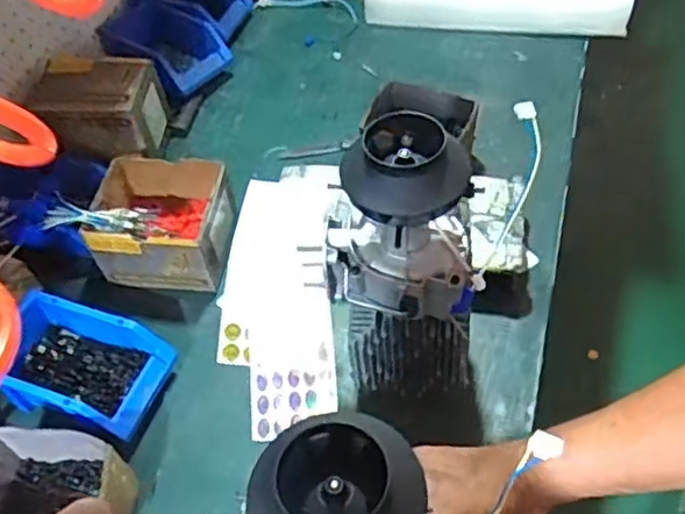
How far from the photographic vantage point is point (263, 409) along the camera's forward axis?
0.80m

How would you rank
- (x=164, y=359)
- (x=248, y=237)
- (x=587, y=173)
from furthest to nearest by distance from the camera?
(x=587, y=173), (x=248, y=237), (x=164, y=359)

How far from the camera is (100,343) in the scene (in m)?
0.85

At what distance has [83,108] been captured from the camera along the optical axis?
3.079 feet

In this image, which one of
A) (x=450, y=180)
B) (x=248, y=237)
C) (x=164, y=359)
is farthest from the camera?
(x=248, y=237)

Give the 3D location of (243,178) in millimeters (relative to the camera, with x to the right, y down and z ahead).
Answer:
(-140, -112, 1028)

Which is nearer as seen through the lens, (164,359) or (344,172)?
(344,172)

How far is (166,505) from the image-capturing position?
0.76m

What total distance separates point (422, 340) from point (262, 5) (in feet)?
2.59

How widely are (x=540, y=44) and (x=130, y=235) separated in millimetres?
734

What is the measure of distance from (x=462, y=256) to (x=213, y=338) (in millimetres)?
356

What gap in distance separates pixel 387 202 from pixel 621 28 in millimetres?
781

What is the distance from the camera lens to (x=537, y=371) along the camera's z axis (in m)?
0.82

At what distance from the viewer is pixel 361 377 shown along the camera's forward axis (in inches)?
29.34

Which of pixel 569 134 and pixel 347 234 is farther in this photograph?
pixel 569 134

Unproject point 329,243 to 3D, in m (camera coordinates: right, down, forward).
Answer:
(-0.012, -0.012, 0.664)

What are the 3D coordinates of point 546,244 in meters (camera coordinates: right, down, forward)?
(0.264, -0.016, 0.927)

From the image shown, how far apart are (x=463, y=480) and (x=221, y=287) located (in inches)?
18.68

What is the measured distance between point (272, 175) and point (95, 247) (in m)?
0.29

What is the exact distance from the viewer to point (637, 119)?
2140mm

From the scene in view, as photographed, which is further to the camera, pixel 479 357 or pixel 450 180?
pixel 479 357

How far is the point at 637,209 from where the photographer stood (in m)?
1.90

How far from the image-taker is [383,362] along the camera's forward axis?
725mm
